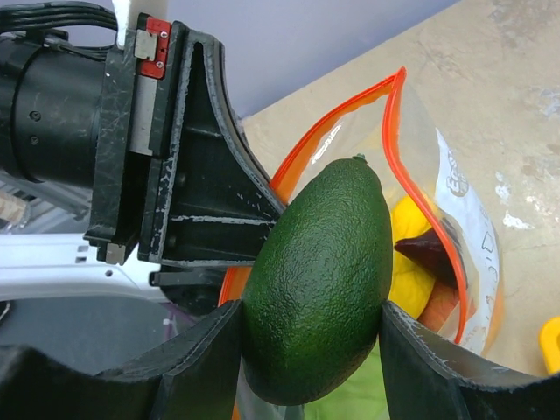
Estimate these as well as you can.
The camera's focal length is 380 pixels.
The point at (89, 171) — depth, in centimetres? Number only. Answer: 16.2
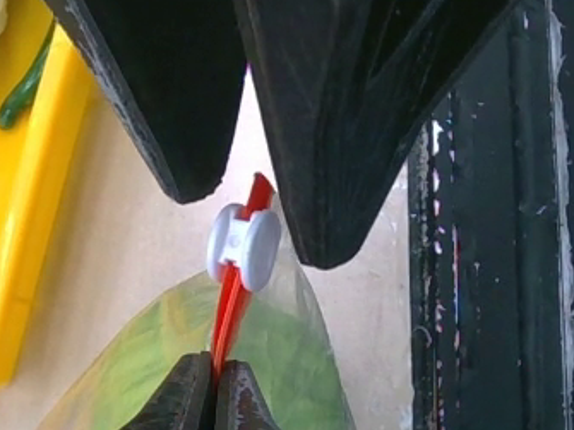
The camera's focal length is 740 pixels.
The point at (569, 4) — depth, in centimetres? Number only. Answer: 39.0
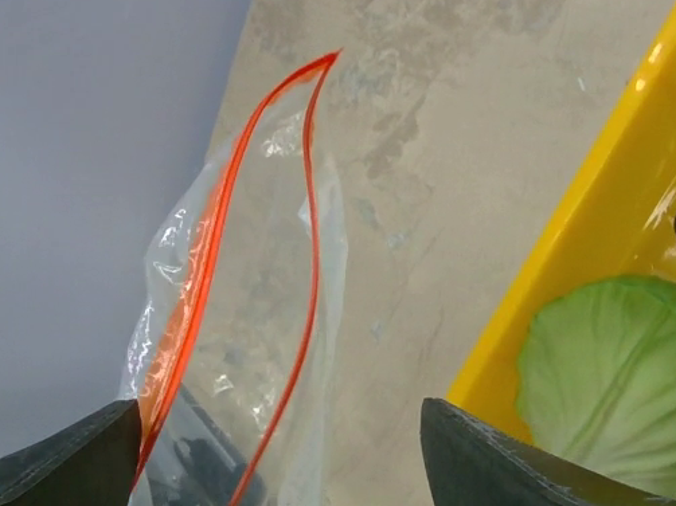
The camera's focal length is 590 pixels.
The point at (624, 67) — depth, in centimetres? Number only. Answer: 34.1
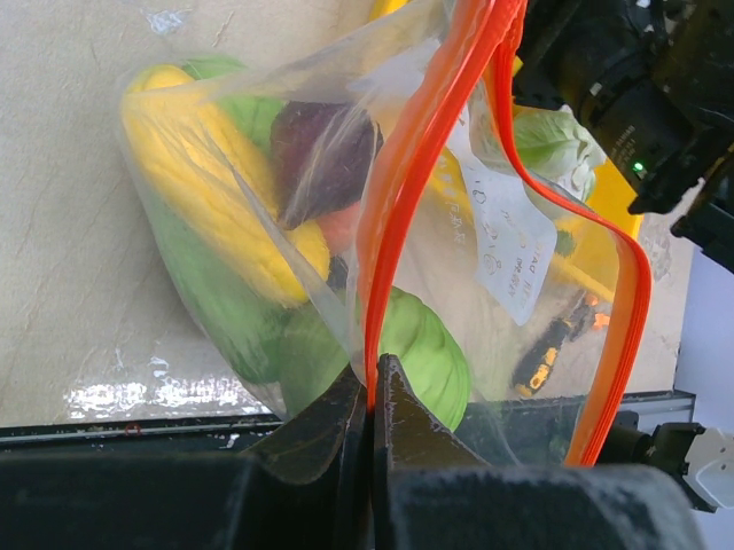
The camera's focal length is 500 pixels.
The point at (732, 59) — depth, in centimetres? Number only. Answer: 20.4
